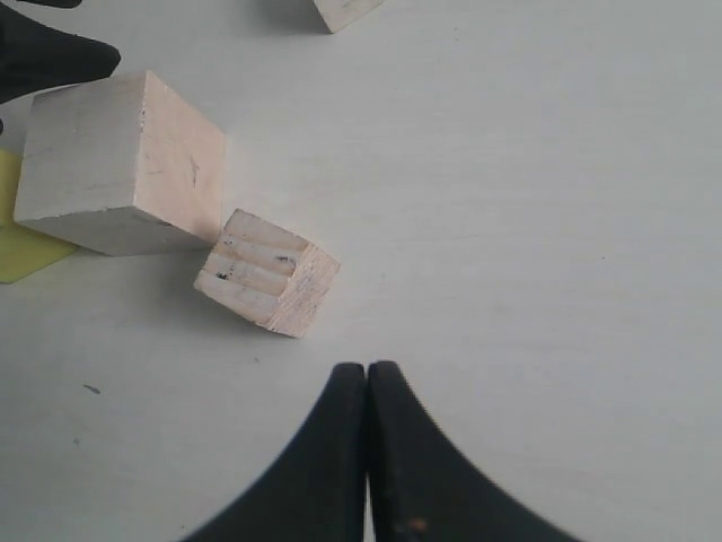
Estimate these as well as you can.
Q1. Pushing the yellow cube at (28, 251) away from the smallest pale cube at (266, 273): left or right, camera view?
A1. Left

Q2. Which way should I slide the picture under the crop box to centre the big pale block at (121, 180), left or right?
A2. Right

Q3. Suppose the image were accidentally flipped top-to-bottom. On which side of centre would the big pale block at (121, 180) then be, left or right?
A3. Left

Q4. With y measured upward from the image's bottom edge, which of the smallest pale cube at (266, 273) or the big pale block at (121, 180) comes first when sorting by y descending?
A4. The big pale block

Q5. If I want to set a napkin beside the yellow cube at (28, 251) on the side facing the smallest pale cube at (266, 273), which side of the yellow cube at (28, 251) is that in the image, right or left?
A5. Right

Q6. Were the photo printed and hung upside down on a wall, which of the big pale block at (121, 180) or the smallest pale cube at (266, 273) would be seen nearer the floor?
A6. The big pale block

